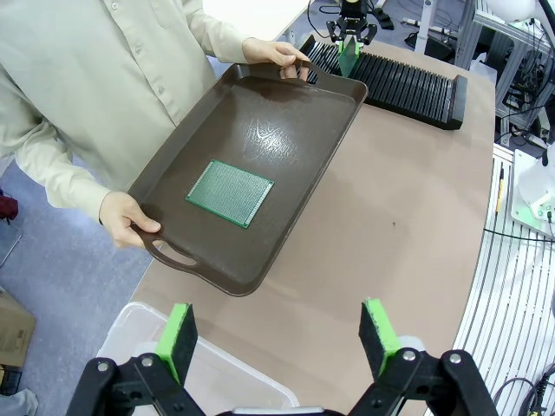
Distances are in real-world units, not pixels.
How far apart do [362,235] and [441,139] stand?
315 millimetres

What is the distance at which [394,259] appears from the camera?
1.788 ft

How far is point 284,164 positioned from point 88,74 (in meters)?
0.36

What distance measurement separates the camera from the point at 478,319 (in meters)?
0.59

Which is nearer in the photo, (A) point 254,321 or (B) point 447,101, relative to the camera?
(A) point 254,321

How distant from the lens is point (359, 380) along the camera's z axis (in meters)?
0.46

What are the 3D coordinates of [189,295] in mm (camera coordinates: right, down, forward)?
(-166, 156, 563)

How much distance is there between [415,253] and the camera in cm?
54.4

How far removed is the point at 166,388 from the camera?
0.277 feet

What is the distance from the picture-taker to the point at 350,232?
0.58 metres

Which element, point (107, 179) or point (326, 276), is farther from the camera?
point (107, 179)

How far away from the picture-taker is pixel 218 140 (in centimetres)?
54.4

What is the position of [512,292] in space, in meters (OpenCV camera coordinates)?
(0.573, 0.195, 0.595)

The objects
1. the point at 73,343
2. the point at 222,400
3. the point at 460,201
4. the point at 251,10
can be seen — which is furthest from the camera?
the point at 73,343

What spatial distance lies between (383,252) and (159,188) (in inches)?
16.59

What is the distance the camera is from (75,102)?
1.391 feet

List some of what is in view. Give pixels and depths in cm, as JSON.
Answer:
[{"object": "tub", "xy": [225, 381], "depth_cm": 48.8}, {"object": "tray", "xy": [286, 146], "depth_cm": 50.3}, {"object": "flat PCB", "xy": [230, 191], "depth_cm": 48.8}, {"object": "rack", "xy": [408, 87], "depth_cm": 69.5}, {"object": "upright PCB", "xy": [349, 56], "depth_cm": 71.1}]

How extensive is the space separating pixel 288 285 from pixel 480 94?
71.5 centimetres
